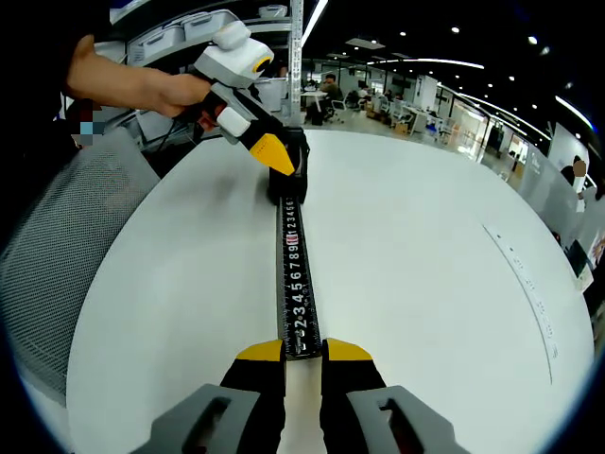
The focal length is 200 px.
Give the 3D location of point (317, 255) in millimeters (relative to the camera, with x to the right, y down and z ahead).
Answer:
(11, 14, 187)

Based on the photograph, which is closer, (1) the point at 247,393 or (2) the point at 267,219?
(1) the point at 247,393

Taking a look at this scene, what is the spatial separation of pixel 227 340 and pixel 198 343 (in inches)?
0.94

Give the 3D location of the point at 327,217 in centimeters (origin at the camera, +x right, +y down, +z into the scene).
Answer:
(2.6, -2.8, 23.0)

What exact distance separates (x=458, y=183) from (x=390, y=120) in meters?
4.785

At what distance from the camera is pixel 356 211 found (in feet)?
0.784

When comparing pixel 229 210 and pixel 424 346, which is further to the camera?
pixel 229 210

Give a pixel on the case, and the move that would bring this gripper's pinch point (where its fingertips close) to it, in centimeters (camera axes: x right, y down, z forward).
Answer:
(289, 188), offset (-2.2, -12.2, 9.8)

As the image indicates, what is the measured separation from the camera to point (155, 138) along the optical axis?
974 millimetres

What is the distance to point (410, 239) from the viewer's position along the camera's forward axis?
0.207m

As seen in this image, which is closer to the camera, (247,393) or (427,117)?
(247,393)

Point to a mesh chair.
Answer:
(58, 255)

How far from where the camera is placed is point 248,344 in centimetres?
12.6

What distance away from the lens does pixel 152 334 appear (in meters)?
0.118

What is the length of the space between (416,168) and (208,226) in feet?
1.344

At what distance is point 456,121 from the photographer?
3.312 m

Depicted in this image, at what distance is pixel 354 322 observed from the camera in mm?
141

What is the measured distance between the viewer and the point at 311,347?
0.106m

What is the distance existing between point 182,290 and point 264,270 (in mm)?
79

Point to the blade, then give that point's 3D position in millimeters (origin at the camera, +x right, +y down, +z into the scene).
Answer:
(294, 280), at (-8, 29, 145)
